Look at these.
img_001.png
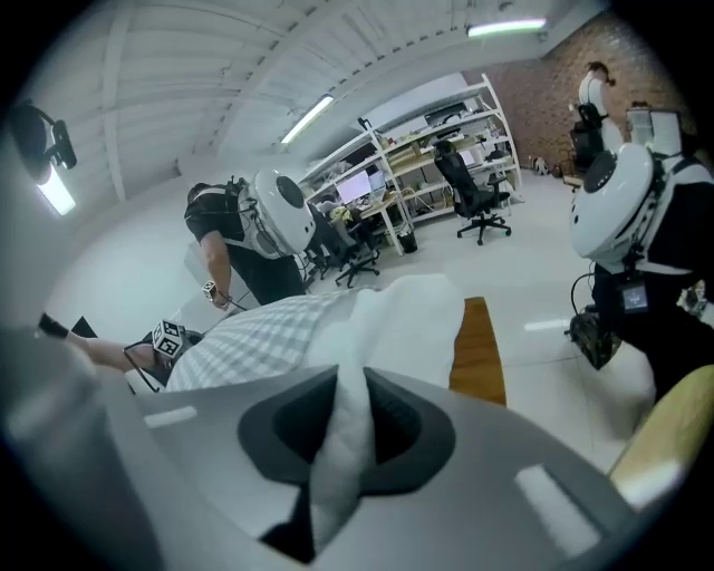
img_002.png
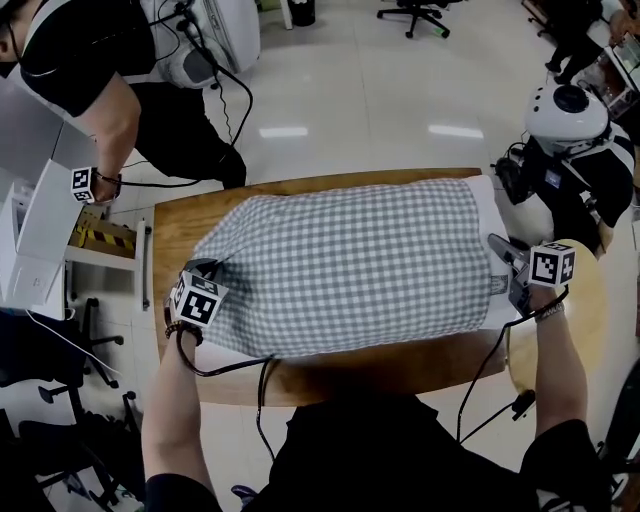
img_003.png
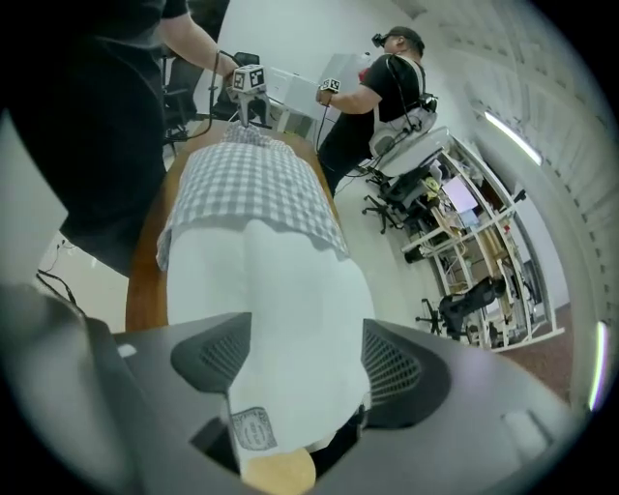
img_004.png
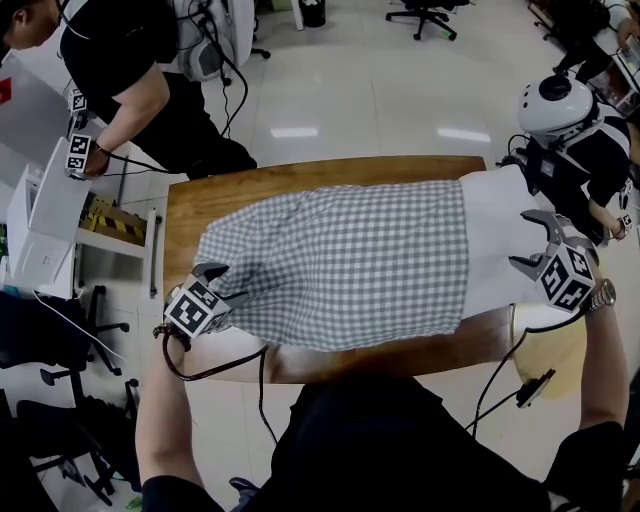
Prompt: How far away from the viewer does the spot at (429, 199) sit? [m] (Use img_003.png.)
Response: Depth: 1.68m.

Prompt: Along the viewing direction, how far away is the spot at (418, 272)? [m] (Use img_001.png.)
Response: Roughly 1.84m.

